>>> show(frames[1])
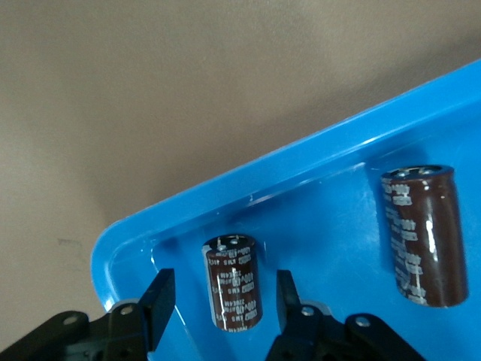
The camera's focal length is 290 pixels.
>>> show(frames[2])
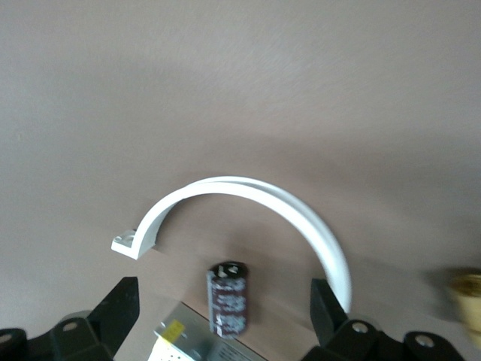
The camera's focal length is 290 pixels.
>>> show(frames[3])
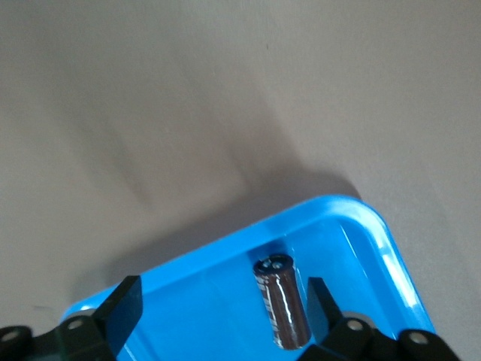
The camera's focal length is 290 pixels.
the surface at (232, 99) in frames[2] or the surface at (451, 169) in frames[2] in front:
surface at (451, 169) in frames[2]
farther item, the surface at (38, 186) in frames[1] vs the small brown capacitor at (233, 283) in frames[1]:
surface at (38, 186) in frames[1]
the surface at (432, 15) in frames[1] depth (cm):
13
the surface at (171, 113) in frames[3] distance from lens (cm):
21
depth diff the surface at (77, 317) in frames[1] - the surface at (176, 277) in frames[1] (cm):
-8
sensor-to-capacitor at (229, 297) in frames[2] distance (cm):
20
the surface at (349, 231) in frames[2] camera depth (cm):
19
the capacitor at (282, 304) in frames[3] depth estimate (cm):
20
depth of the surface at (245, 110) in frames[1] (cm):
16
